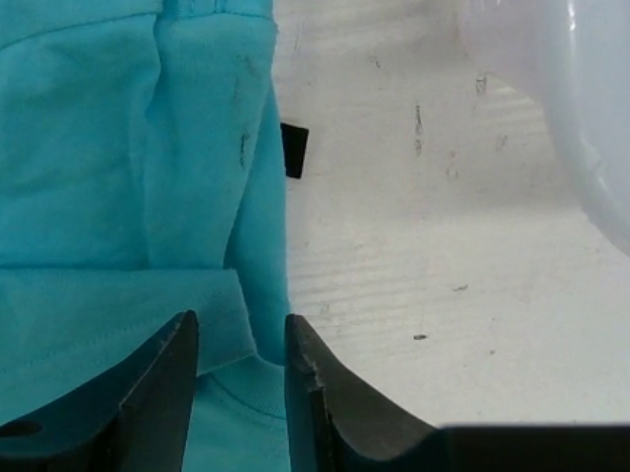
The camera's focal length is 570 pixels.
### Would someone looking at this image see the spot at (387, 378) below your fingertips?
yes

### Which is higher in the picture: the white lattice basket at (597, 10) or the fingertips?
the white lattice basket at (597, 10)

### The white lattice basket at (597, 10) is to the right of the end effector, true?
yes

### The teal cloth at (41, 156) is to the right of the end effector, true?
no

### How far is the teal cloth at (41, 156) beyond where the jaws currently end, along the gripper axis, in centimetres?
3.9 cm

